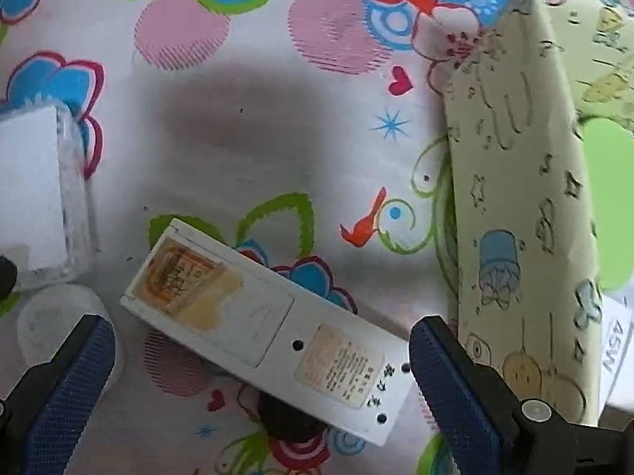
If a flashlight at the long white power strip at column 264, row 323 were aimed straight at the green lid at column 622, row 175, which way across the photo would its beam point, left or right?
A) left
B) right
B
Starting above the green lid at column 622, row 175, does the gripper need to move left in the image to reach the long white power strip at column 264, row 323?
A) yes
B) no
A
